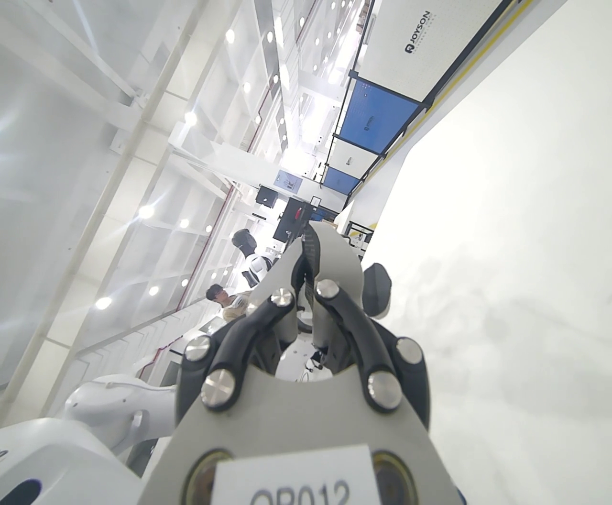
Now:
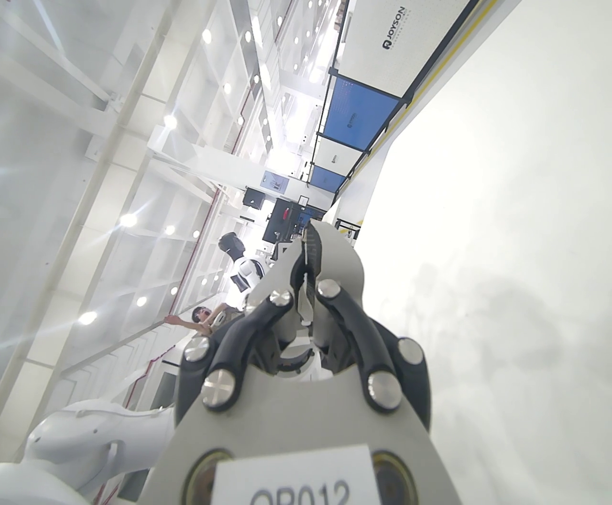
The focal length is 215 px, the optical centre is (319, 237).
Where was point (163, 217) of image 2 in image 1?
[178, 210]
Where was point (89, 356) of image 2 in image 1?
[102, 339]
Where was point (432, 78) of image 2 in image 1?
[453, 83]
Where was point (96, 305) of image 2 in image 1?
[112, 291]
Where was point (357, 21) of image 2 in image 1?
[381, 23]
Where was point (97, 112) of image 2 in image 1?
[123, 107]
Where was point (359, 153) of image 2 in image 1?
[375, 156]
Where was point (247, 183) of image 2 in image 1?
[261, 181]
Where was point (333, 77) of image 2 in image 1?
[353, 80]
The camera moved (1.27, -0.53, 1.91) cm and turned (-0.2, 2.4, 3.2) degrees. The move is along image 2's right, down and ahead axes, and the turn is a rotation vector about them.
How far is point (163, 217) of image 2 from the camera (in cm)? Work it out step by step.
Match in image 1: (178, 210)
Lens distortion: small
Corrected for the turn = (178, 210) rotated by (0.2, -2.4, -3.2) degrees = (163, 217)
Parallax in x = 163 − 163 = 0 px, too small to triangulate
Depth by eye ≈ 415.2 cm
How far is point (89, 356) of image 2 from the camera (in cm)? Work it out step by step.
Match in image 1: (102, 339)
Lens distortion: small
Corrected for the turn = (102, 339) rotated by (0.2, -2.4, -3.2) degrees = (90, 355)
Parallax in x = 90 − 89 = 1 px, too small to triangulate
Depth by eye ≈ 359.9 cm
